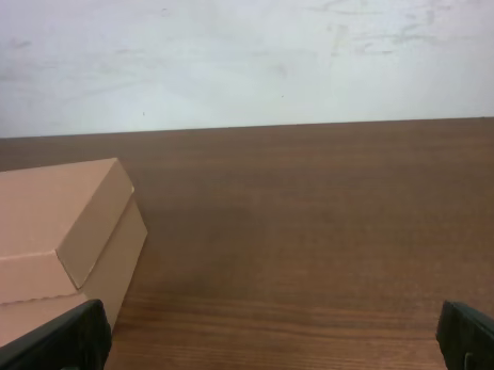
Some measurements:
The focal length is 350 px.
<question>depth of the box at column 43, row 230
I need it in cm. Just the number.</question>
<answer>25.0</answer>
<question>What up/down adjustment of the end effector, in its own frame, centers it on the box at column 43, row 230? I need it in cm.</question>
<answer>down 5.9</answer>
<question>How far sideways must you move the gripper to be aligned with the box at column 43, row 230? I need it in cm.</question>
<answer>left 17.1</answer>
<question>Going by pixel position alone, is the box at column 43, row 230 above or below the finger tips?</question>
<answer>above</answer>
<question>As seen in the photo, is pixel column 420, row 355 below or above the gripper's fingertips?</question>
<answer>below</answer>
